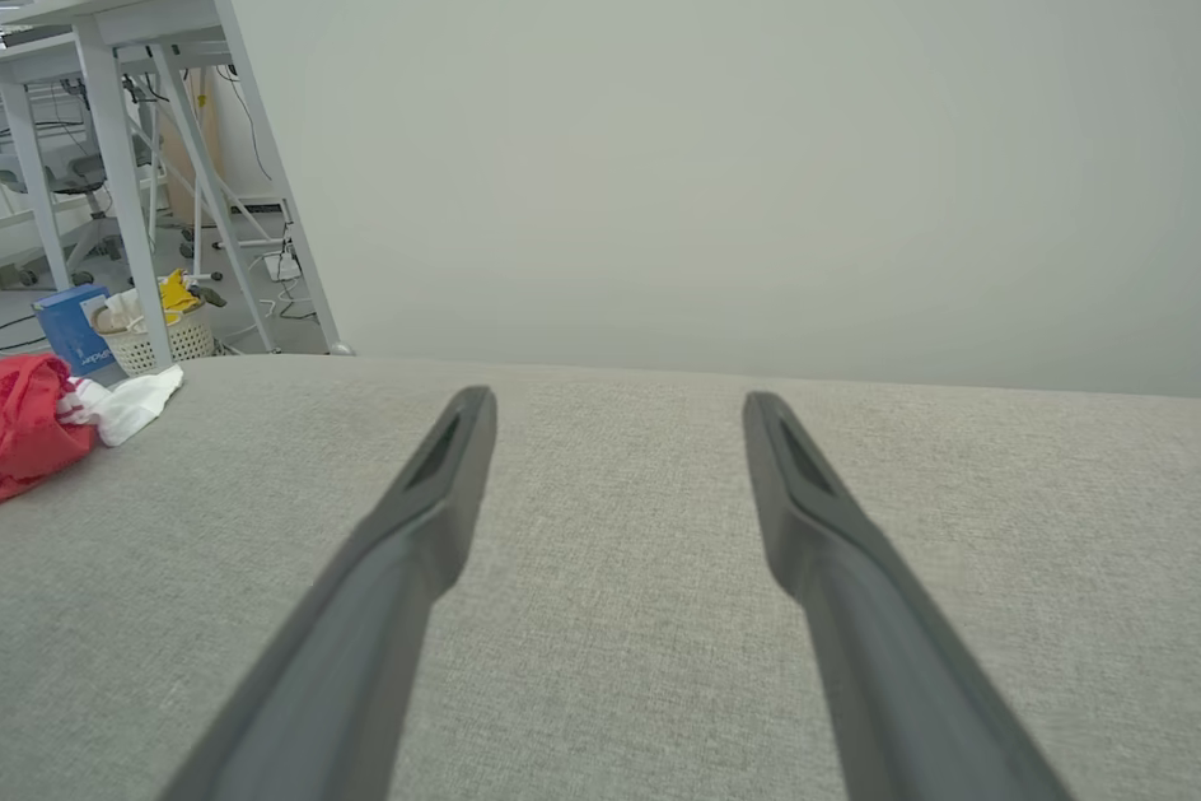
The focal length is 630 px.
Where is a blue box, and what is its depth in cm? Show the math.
Position in the image: (64, 311)
Opposite edges: (66, 290), (97, 368)
Apparent size = sqrt((97 - 66)**2 + (368 - 290)**2) = 84 px
True size ~ 21.6 cm
Depth = focal length * true size / apparent size = 630 * 21.6 / 84 = 162.0 cm
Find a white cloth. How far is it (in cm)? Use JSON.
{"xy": [120, 410], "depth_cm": 47.3}
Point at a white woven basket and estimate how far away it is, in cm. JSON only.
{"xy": [187, 330], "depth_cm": 148.3}
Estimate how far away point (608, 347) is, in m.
0.747
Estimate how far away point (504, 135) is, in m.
0.672
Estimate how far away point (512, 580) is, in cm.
29.2
